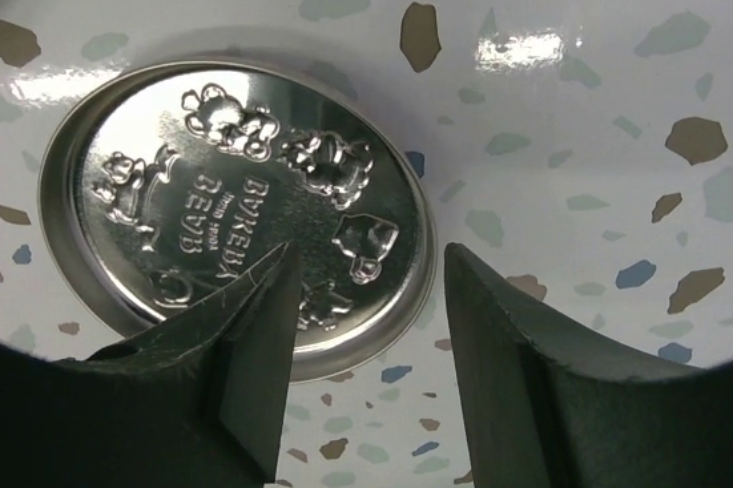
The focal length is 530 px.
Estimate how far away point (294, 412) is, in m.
0.252
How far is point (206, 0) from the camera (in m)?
0.154
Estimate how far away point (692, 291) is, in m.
0.204
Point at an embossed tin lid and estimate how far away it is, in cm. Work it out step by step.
Position in the image: (193, 165)
Endpoints: (44, 160), (434, 265)
Apparent size = sqrt((434 - 44)**2 + (265 - 160)**2) = 404 px
Actual size ~ 13.9 cm
Distance from the camera = focal length * actual size / apparent size = 530 * 13.9 / 404 = 18.2 cm
